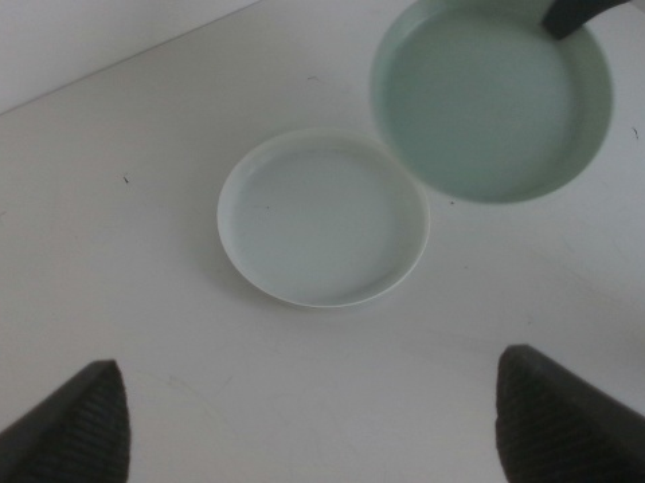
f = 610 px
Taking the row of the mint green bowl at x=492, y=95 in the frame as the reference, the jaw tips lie below it.
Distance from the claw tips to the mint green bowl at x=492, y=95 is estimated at 15.8 in.
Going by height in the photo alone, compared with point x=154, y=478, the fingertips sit higher.
